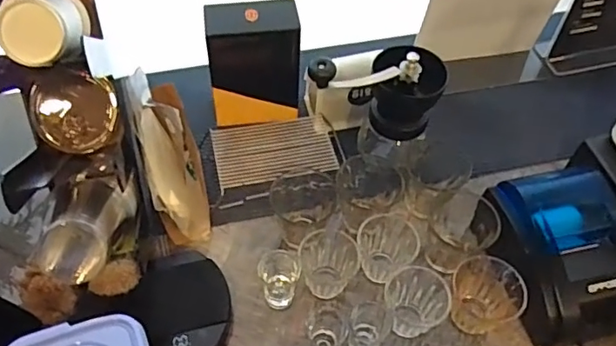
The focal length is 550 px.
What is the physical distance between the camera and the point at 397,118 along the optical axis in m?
0.68

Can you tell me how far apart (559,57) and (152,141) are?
0.65m

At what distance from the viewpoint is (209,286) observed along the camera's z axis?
61.9 cm

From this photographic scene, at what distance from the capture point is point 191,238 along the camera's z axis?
0.67 meters

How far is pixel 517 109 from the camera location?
0.80 metres

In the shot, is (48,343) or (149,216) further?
(149,216)

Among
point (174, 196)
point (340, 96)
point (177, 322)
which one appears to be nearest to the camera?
point (177, 322)

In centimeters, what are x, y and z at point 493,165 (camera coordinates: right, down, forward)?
(25.0, -1.0, 75.2)

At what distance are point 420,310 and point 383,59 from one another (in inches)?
11.34

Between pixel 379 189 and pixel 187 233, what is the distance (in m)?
0.25

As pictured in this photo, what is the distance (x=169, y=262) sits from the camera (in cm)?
63.1

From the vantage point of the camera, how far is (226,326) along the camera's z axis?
0.60m

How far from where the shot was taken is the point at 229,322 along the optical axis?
0.61m

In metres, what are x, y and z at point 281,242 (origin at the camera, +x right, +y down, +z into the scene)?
(-0.034, 0.088, 0.701)

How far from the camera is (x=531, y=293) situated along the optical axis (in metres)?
0.59

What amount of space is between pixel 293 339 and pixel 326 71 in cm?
29.6

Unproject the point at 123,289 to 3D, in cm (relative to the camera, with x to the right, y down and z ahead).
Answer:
(-17.0, 10.8, 49.8)

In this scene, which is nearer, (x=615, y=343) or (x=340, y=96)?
(x=615, y=343)

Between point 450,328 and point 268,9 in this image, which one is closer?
point 450,328

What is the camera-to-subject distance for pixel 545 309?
0.58 meters

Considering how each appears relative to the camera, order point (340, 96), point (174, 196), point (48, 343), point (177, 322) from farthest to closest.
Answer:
1. point (340, 96)
2. point (174, 196)
3. point (177, 322)
4. point (48, 343)

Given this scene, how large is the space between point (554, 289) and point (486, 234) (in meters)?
0.09

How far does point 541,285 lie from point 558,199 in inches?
3.78
